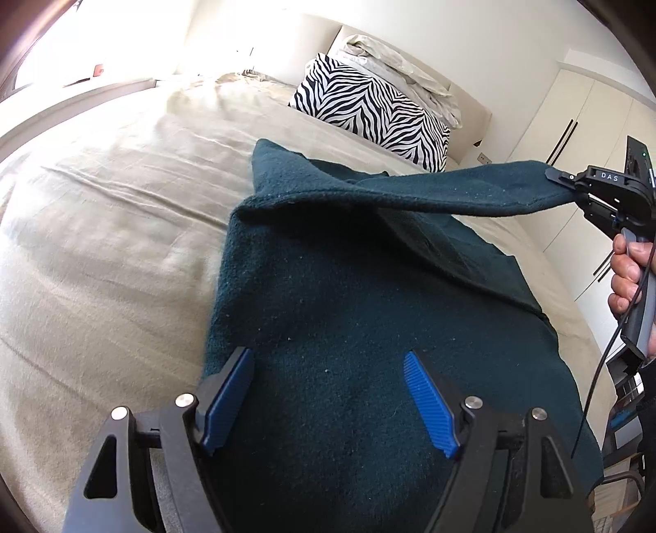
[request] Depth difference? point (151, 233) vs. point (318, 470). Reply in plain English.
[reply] Depth difference is 0.039 m.
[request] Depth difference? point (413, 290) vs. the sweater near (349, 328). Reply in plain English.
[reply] Depth difference is 0.048 m.
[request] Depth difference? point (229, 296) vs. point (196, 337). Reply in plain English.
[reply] Depth difference is 0.021 m.
